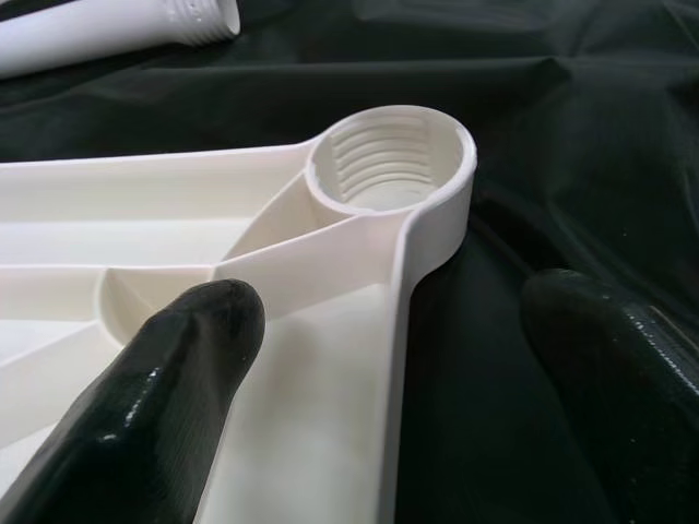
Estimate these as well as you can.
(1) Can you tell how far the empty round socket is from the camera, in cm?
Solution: 15.3
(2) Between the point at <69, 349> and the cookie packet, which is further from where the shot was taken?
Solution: not visible
